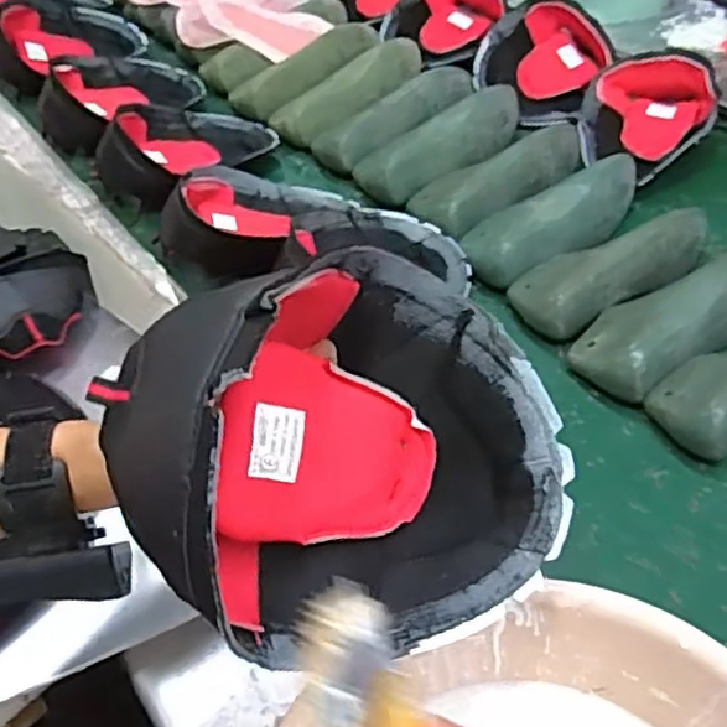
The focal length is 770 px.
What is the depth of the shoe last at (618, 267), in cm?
84.9
